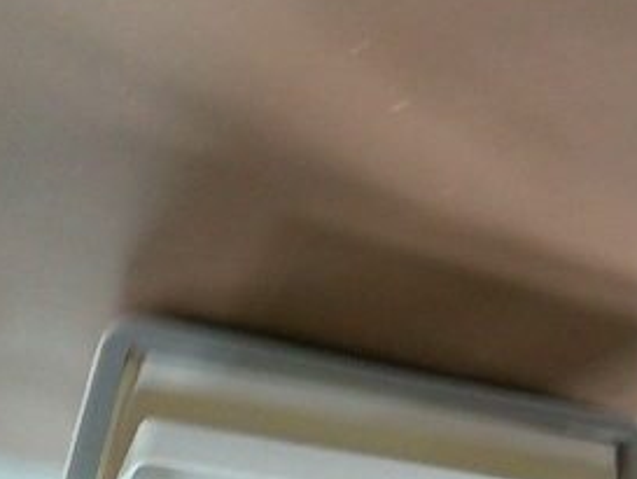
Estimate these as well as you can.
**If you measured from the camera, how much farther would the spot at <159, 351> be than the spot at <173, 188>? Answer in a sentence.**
Seen from the camera, the spot at <159, 351> lies further off than the spot at <173, 188> by about 10.1 cm.

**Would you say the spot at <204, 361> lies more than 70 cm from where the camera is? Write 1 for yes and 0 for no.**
0

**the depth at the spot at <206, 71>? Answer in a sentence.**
Seen from the camera, the spot at <206, 71> lies at a depth of 25.8 cm.

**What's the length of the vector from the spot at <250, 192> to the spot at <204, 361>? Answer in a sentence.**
The distance separating the spot at <250, 192> and the spot at <204, 361> is roughly 13.6 cm.

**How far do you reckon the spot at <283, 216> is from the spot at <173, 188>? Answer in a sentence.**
The estimated distance from the spot at <173, 188> to the spot at <283, 216> is 3.9 cm.

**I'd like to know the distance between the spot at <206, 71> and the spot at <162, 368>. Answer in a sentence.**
From the spot at <206, 71> to the spot at <162, 368> it is 20.4 cm.

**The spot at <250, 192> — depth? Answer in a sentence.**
The estimated depth of the spot at <250, 192> from the camera is 32.0 cm.

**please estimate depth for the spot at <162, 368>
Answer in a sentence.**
The spot at <162, 368> lies at roughly 43.0 cm from the camera.

